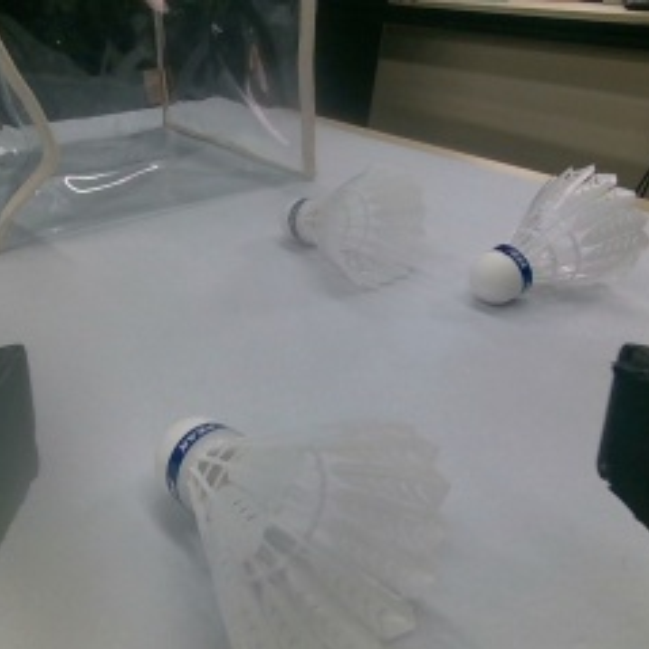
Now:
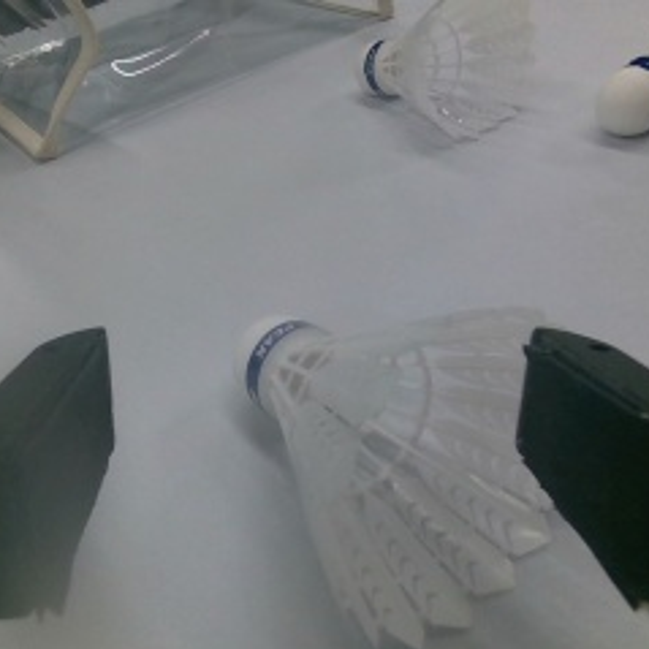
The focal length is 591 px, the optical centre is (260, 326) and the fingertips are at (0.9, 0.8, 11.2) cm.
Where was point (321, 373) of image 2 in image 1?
[239, 463]
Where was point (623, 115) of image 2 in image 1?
[489, 287]
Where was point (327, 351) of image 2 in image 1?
[242, 448]
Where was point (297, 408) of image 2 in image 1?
[214, 493]
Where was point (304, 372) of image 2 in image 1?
[223, 463]
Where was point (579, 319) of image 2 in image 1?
[449, 444]
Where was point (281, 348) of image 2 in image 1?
[201, 445]
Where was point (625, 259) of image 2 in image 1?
[487, 400]
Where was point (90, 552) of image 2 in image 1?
out of view
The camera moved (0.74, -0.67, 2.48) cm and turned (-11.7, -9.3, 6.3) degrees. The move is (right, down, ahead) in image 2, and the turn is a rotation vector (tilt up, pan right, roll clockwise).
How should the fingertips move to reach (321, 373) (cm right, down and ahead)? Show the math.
Match in image 1: (239, 463)
Lens distortion: small
With the camera's turn undone = (239, 463) rotated by (11.7, 9.3, -6.3) degrees = (343, 337)
Shift in y = 337 − 373 = -36 px
Pixels from centre = 337 − 326 = 11 px
Depth = (focal length × move down − pixels from centre × move ahead) / shift = (591 × (-0.67) − 11 × 2.48) / (-36) = (-395.97 − 27.28) / (-36) = -423.25 / (-36) = 11.8 cm
Right of the camera = (x − centre x) × depth / focal length = (321 − 260) × 11.8 / 591 = 1.2 cm
Down from the camera = (y − centre y) × depth / focal length = (373 − 326) × 11.8 / 591 = 0.9 cm
From the fingertips = (right, down, depth) − fingertips = (1.2, 0.9, 11.8) − (0.9, 0.8, 11.2) = (0.3, 0.1, 0.6) cm
Between the fingers? maybe
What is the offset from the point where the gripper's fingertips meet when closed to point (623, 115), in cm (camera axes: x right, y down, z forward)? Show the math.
Match in image 1: (489, 287)
Lens distortion: small, but the parallax is too slight for a reliable depth
Estimated depth ≈ 22.2 cm
Right of the camera ≈ 13.8 cm
Down from the camera ≈ -8.0 cm
From the fingertips = (right, down, depth) − fingertips = (13.8, -8.0, 22.2) − (0.9, 0.8, 11.2) = (12.9, -8.8, 11.0) cm
Between the fingers? no
